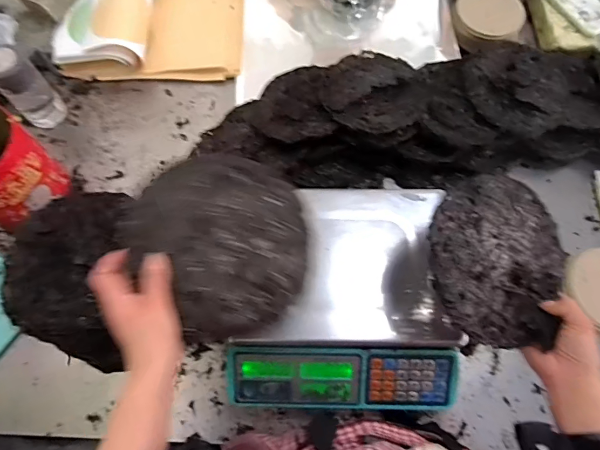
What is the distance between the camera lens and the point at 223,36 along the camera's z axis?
0.899 metres

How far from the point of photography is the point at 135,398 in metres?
0.366

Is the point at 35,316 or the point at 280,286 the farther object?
the point at 35,316

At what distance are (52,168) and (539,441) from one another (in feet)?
2.664

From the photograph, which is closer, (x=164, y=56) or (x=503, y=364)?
(x=503, y=364)

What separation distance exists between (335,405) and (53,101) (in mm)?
767

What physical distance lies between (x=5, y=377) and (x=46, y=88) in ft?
1.738

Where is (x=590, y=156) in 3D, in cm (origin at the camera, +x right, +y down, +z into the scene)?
(57.6, -13.7, 82.3)

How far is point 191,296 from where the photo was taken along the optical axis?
414mm

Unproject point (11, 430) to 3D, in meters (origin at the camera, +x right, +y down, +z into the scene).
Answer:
(-0.461, 0.327, 0.643)

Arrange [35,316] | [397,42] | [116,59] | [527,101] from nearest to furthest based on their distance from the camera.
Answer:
[35,316]
[527,101]
[116,59]
[397,42]

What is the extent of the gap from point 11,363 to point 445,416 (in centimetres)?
71.1

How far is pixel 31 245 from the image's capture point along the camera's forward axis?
1.719ft

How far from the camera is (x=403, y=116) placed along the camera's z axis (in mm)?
719

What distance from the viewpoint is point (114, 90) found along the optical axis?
2.823ft

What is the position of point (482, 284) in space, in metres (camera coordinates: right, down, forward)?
(0.207, 0.068, 0.469)

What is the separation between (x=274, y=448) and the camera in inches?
18.92

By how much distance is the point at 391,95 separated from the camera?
74.2 cm

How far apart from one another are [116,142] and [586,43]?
0.992 metres

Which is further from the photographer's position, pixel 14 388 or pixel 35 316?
pixel 14 388

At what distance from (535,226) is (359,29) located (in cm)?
64.6

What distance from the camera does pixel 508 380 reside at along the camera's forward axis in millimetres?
686

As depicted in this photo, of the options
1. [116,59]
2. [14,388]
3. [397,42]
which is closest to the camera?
[14,388]
